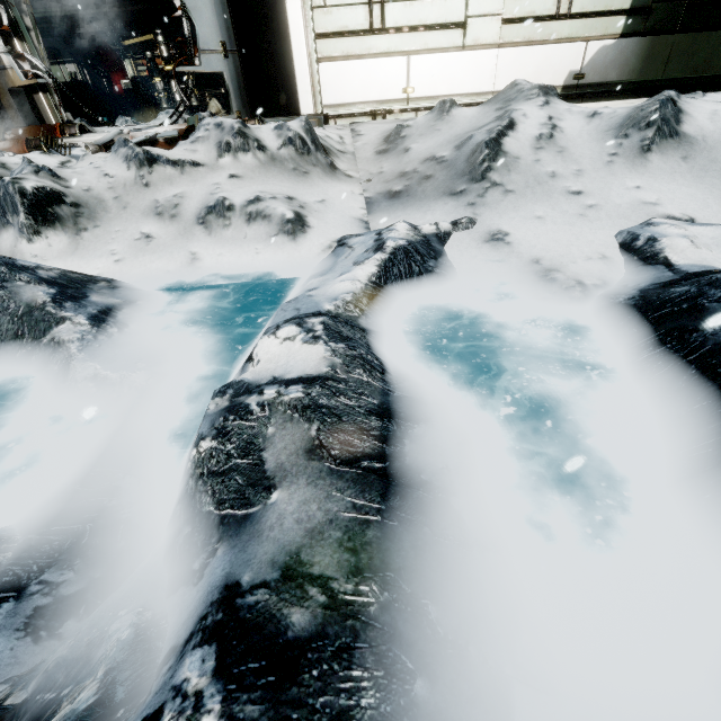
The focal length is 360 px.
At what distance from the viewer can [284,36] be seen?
7.01m

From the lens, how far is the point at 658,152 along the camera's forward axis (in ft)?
14.7

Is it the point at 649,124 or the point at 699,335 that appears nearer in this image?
the point at 699,335

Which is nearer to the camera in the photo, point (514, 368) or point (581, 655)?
point (581, 655)

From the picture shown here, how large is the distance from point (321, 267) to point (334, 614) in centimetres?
314

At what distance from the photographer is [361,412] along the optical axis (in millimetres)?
1785

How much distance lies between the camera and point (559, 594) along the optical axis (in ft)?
4.72

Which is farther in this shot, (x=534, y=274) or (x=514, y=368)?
(x=534, y=274)

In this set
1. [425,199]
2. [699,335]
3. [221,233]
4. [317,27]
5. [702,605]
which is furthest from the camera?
[317,27]

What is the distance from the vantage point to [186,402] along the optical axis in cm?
238

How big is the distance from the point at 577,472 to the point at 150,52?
55.7 ft

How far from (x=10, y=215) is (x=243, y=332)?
328 cm

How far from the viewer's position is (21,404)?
2504 mm

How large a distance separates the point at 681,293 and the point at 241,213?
4157 mm

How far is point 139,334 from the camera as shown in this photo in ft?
9.68

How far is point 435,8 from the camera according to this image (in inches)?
268

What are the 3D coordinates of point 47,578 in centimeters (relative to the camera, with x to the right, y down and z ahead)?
(-117, 81, 134)

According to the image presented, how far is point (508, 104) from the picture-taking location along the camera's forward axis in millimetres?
5613

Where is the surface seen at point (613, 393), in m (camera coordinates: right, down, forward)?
(1.56, 0.21, 2.23)

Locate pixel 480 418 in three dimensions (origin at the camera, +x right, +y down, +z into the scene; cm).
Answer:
(70, 34, 211)

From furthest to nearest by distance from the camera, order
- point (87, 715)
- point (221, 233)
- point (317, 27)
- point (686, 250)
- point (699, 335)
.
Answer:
point (317, 27), point (221, 233), point (686, 250), point (699, 335), point (87, 715)

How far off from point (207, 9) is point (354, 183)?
15.2 feet

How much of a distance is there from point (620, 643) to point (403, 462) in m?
1.01
